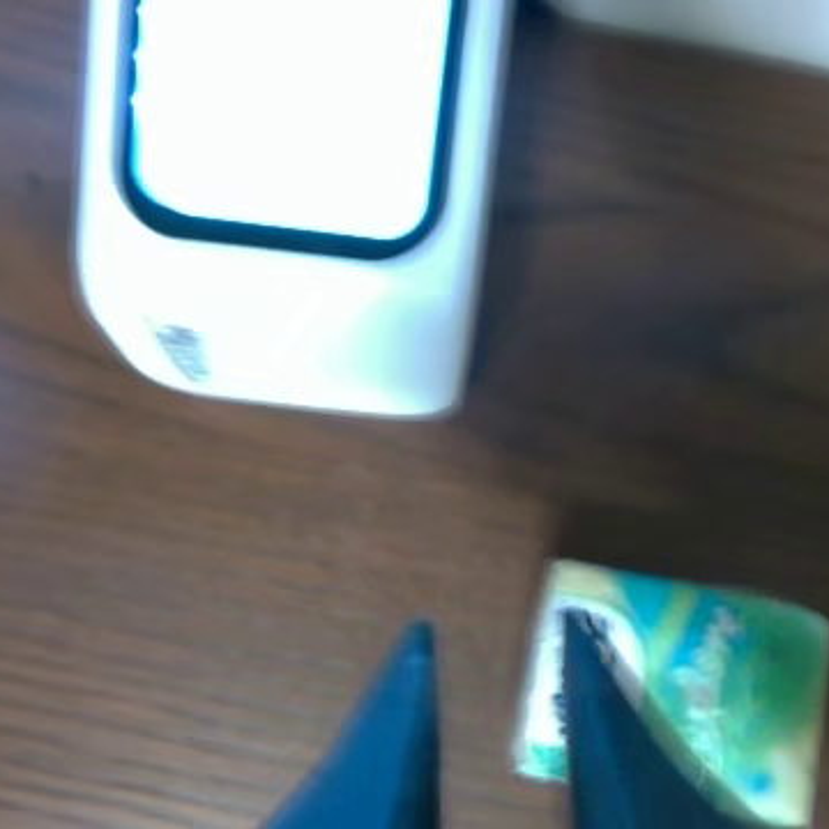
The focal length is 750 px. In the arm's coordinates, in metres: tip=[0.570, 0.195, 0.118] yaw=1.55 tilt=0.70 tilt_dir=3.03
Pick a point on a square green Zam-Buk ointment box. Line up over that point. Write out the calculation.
Square green Zam-Buk ointment box: at (721, 648)
Spot straight below the gripper: (452, 647)
Error right in the picture ≈ 0.064 m
Error up in the picture ≈ 0.000 m
Picture right, in the arm's axes = (cos(yaw), sin(yaw)) = (cos(1.55), sin(1.55)) = (0.021, 1.000)
Picture up, in the arm's axes = (-sin(yaw), cos(yaw)) = (-1.000, 0.021)
Move = error right × picture right + error up × picture up = 0.064 × (0.021, 1.000) + 0.000 × (-1.000, 0.021) = (0.001, 0.064) m
Target = tip + move = (0.570, 0.195) + (0.001, 0.064) = (0.571, 0.259) m
Distance to move = √(0.001² + 0.064²) = 0.064 m
Lined up to begin with (within 0.02 m)? 0.064 ≥ 0.02, so no
